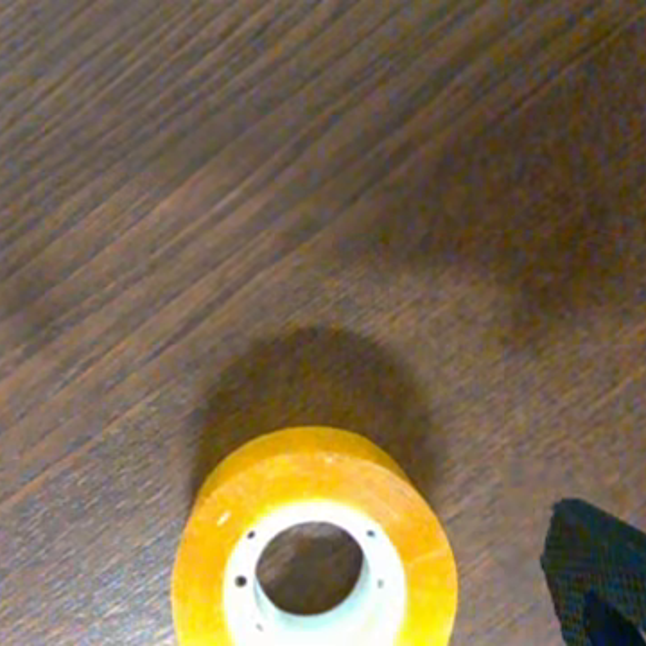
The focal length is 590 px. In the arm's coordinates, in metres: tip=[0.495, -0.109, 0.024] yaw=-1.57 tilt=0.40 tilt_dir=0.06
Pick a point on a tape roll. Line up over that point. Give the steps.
Tape roll: at (307, 474)
Where the gripper would land: (272, 500)
Offset right in the picture ≈ 0.006 m
Offset up in the picture ≈ 0.005 m
Picture right, in the arm's axes = (cos(yaw), sin(yaw)) = (cos(-1.57), sin(-1.57)) = (0.001, -1.000)
Picture up, in the arm's axes = (-sin(yaw), cos(yaw)) = (1.000, 0.001)
Move = offset right * picture right + offset up * picture up = 0.006 * (0.001, -1.000) + 0.005 * (1.000, 0.001) = (0.005, -0.006) m
Target = tip + move = (0.495, -0.109) + (0.005, -0.006) = (0.500, -0.115) m
Distance to move = sqrt(0.005^2 + (-0.006)^2) = 0.008 m
Lined up before the move (within 0.02 m)? 0.008 < 0.02, so yes
